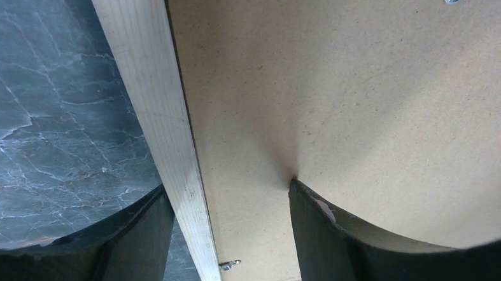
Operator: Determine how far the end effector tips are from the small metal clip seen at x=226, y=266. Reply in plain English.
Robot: Straight-line range from the fingertips to the small metal clip seen at x=226, y=266: 10.3cm.
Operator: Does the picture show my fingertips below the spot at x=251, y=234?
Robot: No.
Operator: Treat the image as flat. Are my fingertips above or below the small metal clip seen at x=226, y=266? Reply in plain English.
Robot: The fingertips appear above the small metal clip seen at x=226, y=266 in the image.
